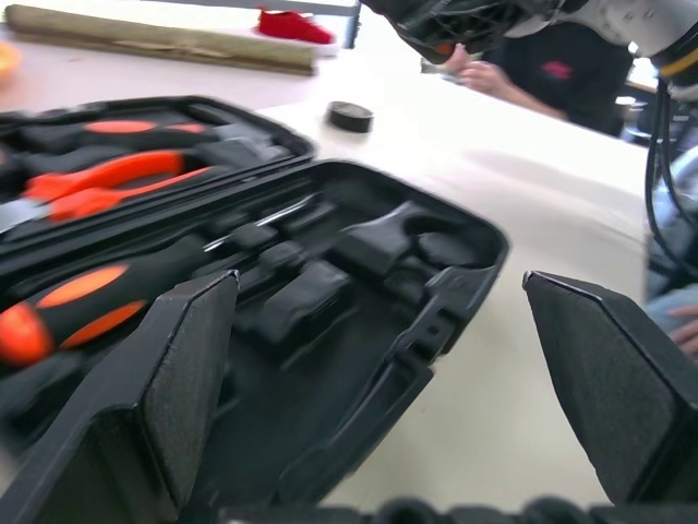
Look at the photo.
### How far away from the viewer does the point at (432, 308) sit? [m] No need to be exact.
Looks like 0.19 m.

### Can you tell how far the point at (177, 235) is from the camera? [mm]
Somewhere near 208 mm.

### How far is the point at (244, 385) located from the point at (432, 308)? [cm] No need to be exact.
Around 8 cm.

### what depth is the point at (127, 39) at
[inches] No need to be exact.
The depth is 21 in.

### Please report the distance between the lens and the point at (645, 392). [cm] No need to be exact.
Maybe 6 cm.

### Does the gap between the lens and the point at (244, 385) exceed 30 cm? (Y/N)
N

